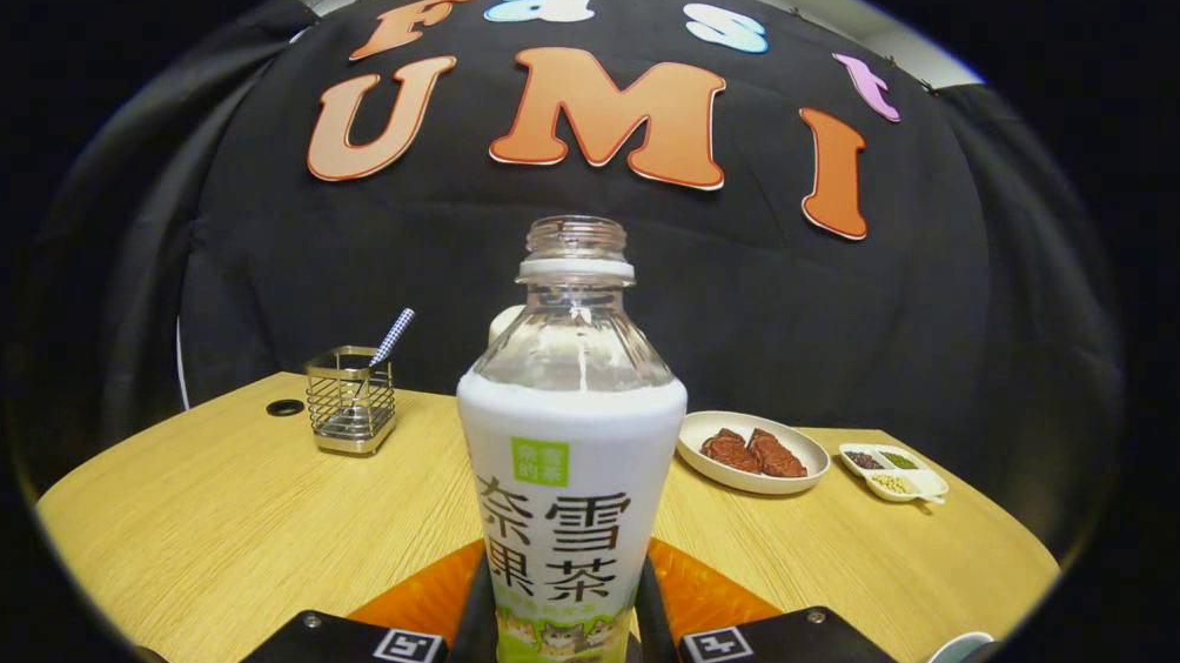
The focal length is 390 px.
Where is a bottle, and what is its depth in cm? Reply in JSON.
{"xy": [569, 392], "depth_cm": 7.7}
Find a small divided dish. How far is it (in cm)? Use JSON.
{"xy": [877, 460], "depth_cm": 38.4}
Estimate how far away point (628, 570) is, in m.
0.095
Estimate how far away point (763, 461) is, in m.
0.369
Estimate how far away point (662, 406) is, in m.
0.081
